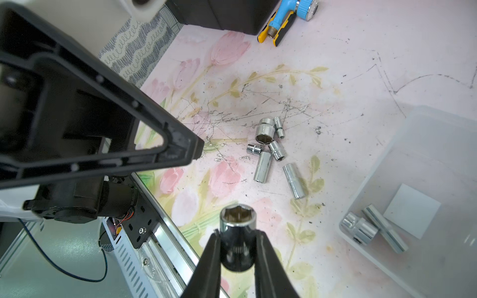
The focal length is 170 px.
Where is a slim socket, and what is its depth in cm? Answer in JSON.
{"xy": [289, 168], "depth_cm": 25.2}
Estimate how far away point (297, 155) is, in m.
0.268
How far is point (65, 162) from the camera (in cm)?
6.6
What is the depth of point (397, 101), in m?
0.236
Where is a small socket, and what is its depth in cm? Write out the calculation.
Location: (277, 151)
Endpoints: (271, 142), (282, 159)
Size in pixels = √((282 − 271)² + (159 − 142)²) = 20 px
Actual size ≈ 3.1 cm
Depth = focal length × actual size ÷ size in pixels = 170 × 3.1 ÷ 20 = 26.4 cm
